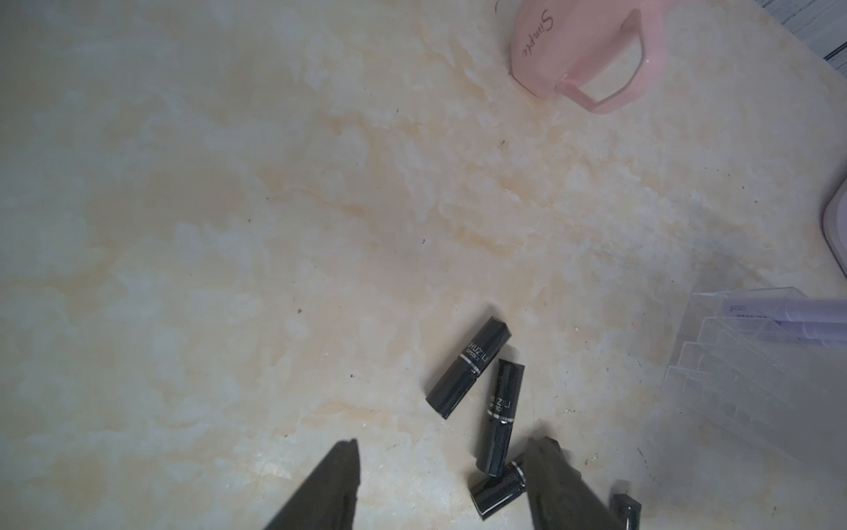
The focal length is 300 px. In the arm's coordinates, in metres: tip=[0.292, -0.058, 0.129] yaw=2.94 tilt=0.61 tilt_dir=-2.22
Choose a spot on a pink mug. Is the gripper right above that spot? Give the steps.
Pink mug: pixel (571, 35)
Spot straight below the gripper: (385, 370)
Offset right in the image ≈ 0.098 m
Offset up in the image ≈ 0.193 m
Image right, in the arm's axes = (cos(yaw), sin(yaw)) = (cos(2.94), sin(2.94)) = (-0.980, 0.200)
Image up, in the arm's axes = (-sin(yaw), cos(yaw)) = (-0.200, -0.980)
Move = offset right · image right + offset up · image up = 0.098 · (-0.980, 0.200) + 0.193 · (-0.200, -0.980) = (-0.135, -0.170) m
New position = tip + move = (0.292, -0.058) + (-0.135, -0.170) = (0.157, -0.228) m
Distance to move = √((-0.135)² + (-0.170)²) = 0.217 m
Lined up (within 0.02 m)? 0.217 ≥ 0.02, so no
